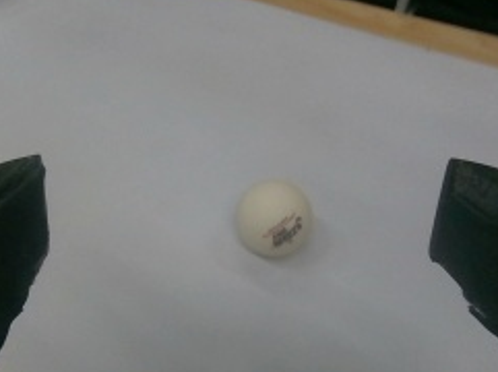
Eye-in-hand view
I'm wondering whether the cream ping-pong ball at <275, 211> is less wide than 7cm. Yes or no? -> yes
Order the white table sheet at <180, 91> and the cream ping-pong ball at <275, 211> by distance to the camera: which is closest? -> the cream ping-pong ball
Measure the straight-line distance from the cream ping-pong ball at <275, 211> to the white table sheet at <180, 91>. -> 16.1cm
